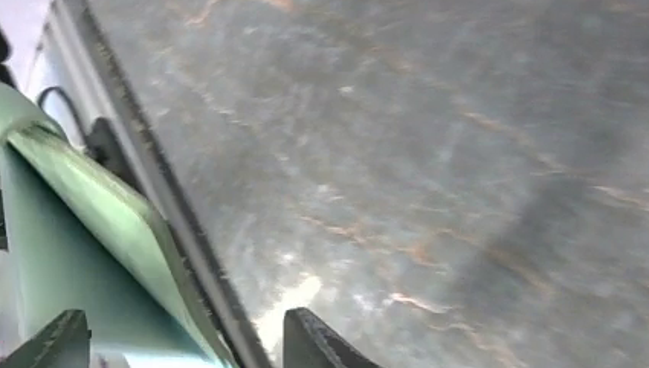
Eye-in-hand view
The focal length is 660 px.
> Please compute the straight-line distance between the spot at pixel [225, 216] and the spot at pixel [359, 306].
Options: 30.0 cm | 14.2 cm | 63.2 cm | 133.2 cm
14.2 cm
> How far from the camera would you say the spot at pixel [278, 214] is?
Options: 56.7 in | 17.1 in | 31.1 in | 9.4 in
17.1 in
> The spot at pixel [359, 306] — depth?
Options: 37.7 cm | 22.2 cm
37.7 cm
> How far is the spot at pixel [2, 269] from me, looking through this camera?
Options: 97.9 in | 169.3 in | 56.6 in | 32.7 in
32.7 in
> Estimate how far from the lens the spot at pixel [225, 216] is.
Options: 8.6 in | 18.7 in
18.7 in
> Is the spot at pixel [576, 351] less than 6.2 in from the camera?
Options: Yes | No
No
